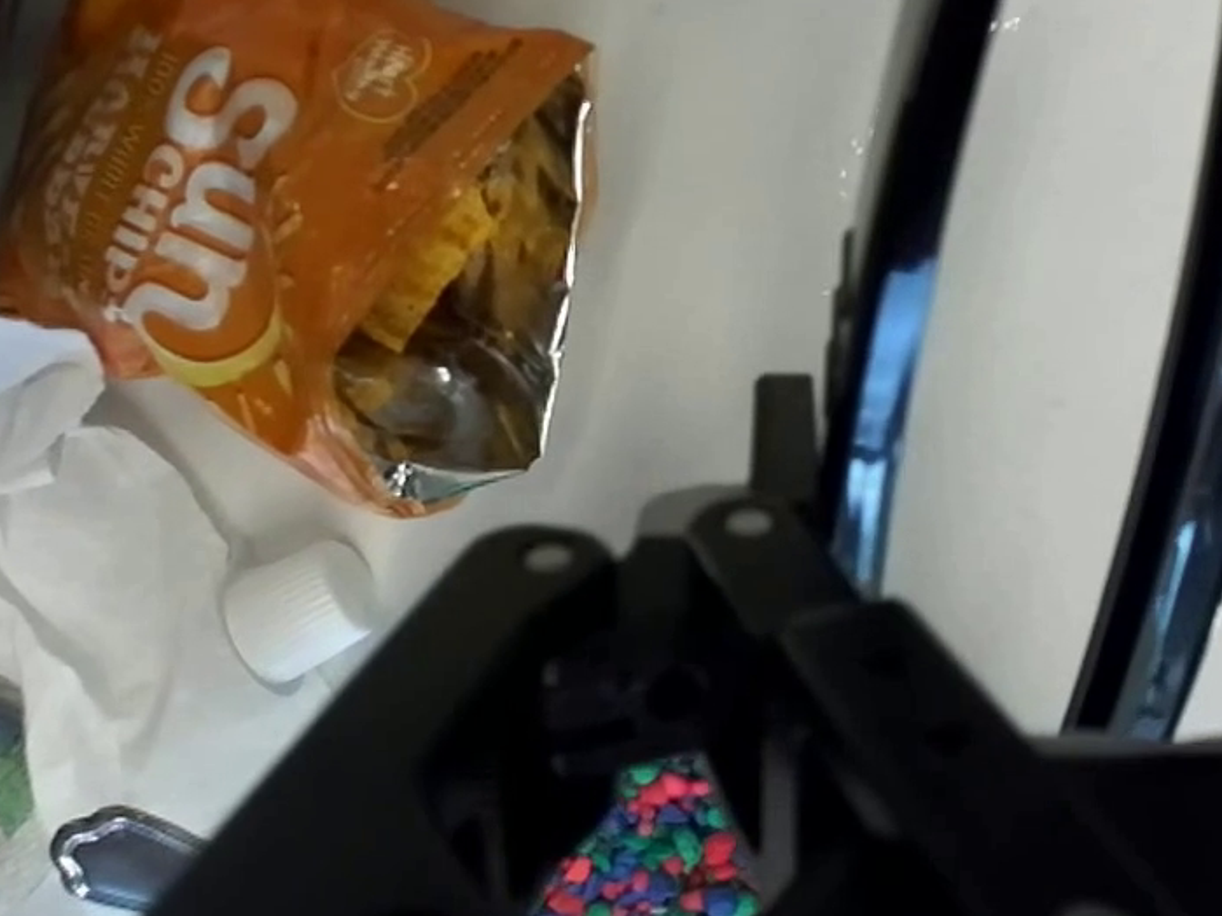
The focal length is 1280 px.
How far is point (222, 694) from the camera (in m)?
0.340
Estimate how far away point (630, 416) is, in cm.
32.3
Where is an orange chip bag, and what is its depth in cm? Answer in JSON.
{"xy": [278, 109], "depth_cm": 24.2}
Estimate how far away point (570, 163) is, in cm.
27.0
